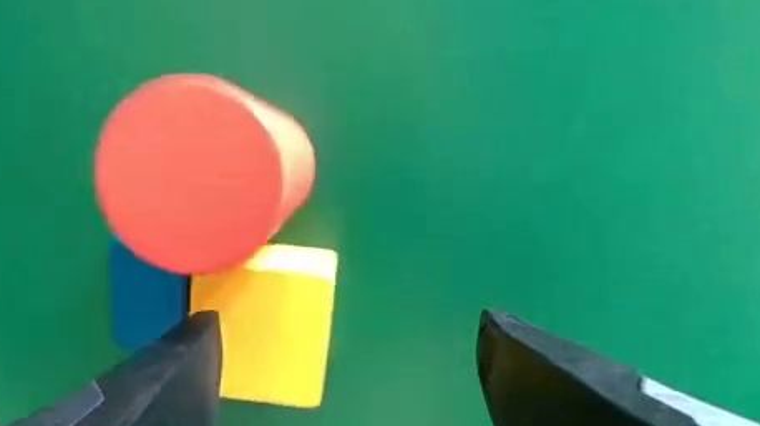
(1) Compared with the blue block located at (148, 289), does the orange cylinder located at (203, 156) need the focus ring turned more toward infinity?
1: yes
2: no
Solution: 2
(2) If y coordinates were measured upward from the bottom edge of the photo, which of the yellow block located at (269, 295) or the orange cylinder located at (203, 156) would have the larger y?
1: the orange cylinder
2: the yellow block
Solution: 1
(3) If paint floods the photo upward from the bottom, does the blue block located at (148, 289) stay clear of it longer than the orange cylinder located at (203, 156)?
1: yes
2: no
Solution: 2
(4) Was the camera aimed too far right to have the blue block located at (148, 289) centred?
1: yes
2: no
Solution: 1
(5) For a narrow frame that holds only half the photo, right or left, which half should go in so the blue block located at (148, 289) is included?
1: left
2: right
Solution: 1
